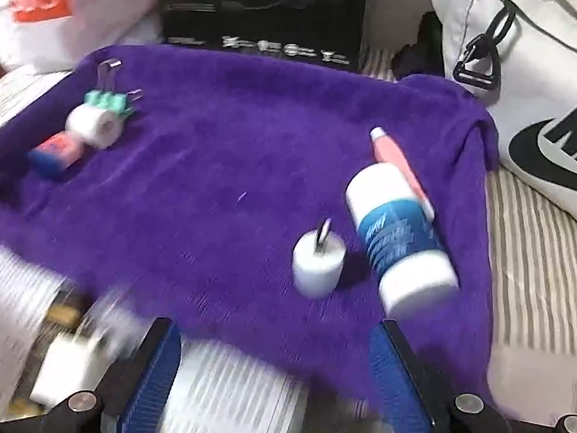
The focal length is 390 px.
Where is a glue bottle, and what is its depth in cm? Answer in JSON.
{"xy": [409, 260], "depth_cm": 16.1}
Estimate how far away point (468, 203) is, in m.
0.194
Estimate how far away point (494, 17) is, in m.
0.196
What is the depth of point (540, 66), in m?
0.186
